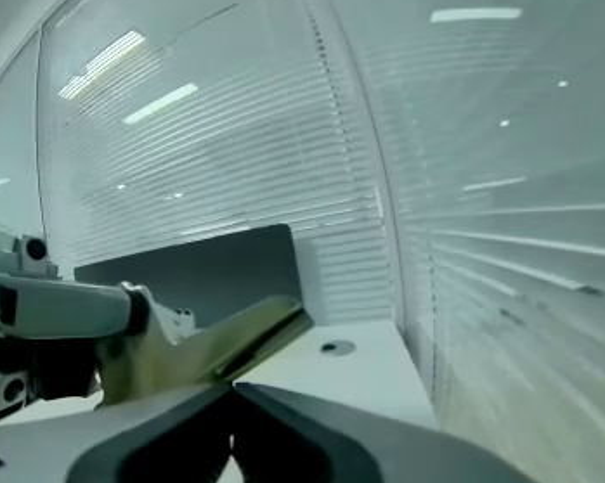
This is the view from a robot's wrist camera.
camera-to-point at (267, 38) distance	57.7 centimeters
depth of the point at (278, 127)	59.2 centimeters
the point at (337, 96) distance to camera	56.6 centimeters
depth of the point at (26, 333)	8.2 centimeters
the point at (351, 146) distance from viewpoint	57.2 centimeters
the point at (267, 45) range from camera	57.8 centimeters
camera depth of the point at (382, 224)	57.2 centimeters
